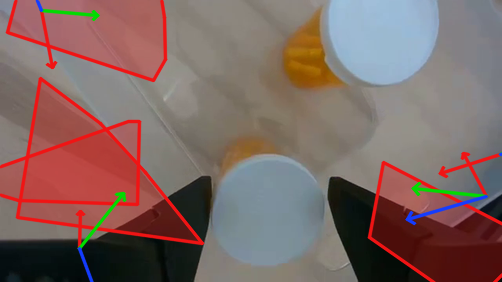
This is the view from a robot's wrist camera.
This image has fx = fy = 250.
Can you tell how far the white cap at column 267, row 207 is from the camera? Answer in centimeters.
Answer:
~9.7 cm
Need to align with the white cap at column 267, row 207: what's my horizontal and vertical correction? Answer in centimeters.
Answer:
Left: 0.4 cm, then down: 0.2 cm
